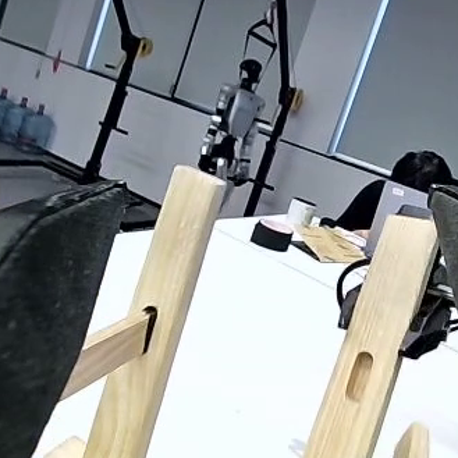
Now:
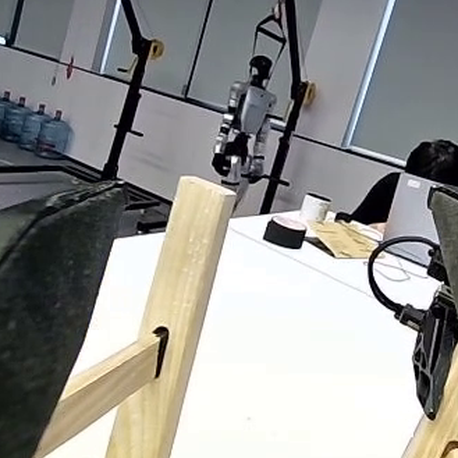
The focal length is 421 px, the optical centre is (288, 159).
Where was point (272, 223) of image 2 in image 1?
[259, 225]
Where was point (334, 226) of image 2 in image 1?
[320, 230]
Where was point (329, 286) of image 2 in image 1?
[313, 288]
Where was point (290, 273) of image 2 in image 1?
[274, 274]
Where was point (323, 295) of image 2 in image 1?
[308, 298]
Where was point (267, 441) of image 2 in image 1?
[254, 436]
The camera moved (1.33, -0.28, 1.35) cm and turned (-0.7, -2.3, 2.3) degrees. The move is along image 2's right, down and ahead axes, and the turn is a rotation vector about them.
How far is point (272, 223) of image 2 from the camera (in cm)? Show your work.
Match in image 1: (259, 225)
Lens distortion: small
Corrected for the turn = (259, 225) rotated by (0.7, 2.3, -2.3) degrees = (279, 220)
Parallax in x = 279 − 272 = 7 px, too small to triangulate
Depth by eye ≈ 93.7 cm
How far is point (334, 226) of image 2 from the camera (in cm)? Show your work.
Match in image 1: (320, 230)
Lens distortion: small
Corrected for the turn = (320, 230) rotated by (0.7, 2.3, -2.3) degrees = (340, 223)
Parallax in x = 340 − 334 = 6 px, too small to triangulate
Depth by eye ≈ 108.5 cm
